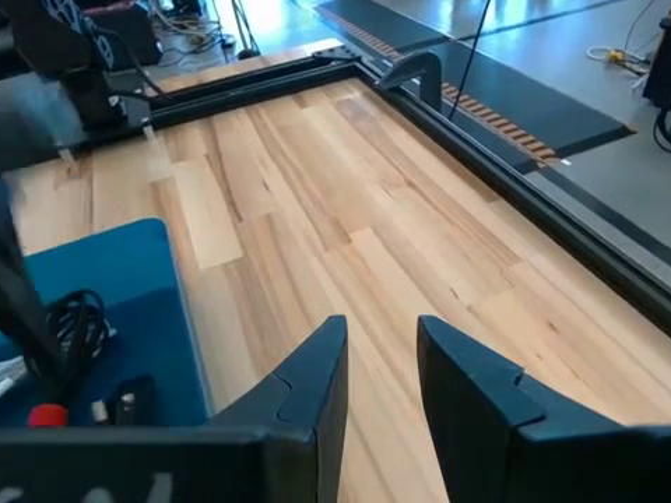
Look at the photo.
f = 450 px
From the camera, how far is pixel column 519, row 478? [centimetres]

5.8

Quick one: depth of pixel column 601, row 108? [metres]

2.237

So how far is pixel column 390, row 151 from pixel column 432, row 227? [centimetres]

14.1

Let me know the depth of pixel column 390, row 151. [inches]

20.8

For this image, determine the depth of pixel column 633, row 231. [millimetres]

1588

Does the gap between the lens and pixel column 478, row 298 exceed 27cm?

Yep.

